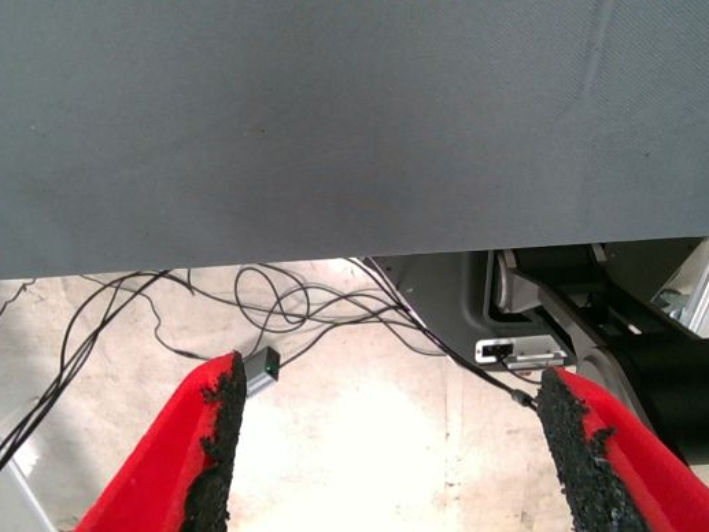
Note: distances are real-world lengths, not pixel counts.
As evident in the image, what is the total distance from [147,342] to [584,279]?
108.1 cm

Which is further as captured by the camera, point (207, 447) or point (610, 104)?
point (610, 104)

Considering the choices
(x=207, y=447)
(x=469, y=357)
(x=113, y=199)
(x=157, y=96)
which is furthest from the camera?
(x=469, y=357)

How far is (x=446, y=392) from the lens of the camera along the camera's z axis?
5.081 ft

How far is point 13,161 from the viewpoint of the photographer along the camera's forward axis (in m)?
0.210

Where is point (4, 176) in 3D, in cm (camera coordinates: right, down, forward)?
(-14.4, -3.7, 21.3)

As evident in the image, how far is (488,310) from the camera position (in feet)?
3.181

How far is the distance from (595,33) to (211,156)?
0.504 ft

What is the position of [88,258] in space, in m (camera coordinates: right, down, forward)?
(-0.120, -0.003, 0.237)

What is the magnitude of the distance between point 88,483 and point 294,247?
185.3 centimetres

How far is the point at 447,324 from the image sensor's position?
3.261 ft

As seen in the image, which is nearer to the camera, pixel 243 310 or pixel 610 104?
pixel 610 104

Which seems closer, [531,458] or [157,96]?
[157,96]

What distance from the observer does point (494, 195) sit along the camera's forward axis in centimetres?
22.9

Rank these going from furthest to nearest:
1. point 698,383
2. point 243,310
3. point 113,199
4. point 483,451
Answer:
point 483,451, point 243,310, point 698,383, point 113,199

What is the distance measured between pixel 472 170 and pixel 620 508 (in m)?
0.167

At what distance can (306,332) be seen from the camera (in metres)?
1.400

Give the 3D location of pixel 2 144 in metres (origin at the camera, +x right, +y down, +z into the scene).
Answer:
(-0.140, -0.048, 0.206)

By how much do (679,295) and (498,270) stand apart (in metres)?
0.667

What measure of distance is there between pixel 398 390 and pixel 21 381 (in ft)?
3.455

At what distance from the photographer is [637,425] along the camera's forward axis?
0.079 metres

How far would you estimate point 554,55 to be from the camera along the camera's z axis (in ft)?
0.650

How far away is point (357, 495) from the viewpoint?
71.25 inches
